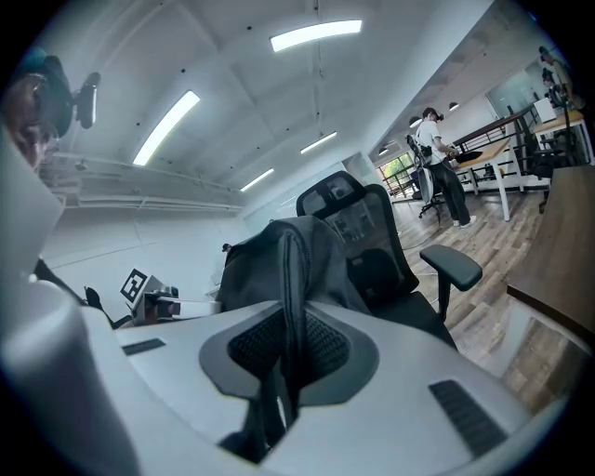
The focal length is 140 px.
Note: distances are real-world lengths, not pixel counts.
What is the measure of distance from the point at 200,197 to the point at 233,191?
154.4 centimetres

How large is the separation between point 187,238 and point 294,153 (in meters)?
4.221

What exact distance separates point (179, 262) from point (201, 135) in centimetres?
282.0

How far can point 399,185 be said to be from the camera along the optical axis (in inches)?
160.41

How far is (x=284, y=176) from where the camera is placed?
16.457ft

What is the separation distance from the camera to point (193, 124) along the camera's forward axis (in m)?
1.972

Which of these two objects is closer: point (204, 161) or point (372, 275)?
point (372, 275)

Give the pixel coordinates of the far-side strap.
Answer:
(289, 278)

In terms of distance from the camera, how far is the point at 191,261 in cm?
275.7

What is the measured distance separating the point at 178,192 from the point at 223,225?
1.827m

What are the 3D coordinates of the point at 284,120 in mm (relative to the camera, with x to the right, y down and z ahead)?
(-377, -3204, 3285)

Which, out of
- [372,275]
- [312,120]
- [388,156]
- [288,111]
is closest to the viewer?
[372,275]

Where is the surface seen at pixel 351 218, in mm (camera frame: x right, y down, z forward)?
(273, -85, 678)

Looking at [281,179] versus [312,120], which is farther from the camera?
[281,179]

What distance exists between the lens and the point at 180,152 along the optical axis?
2377 mm

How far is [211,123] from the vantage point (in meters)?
2.223

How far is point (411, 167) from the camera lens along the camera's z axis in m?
3.624

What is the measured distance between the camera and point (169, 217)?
2.629m
